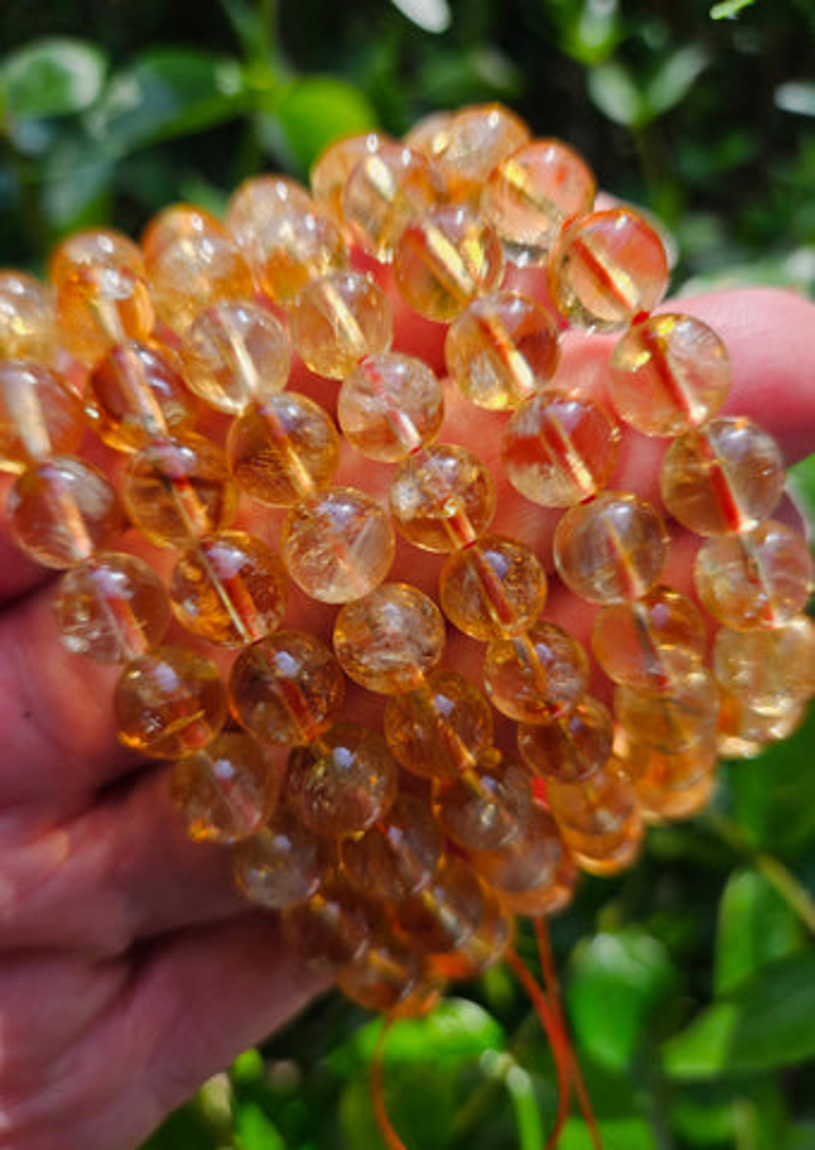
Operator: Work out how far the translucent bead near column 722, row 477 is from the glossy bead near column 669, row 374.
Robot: 0.9 centimeters.
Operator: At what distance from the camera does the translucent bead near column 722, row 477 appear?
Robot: 13.9 centimeters.
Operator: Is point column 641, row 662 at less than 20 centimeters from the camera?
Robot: Yes.
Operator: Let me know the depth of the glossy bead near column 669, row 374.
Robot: 13.8 centimeters.
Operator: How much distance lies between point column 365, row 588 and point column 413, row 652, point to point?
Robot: 0.6 centimeters.
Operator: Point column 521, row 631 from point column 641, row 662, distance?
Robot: 1.0 centimeters.
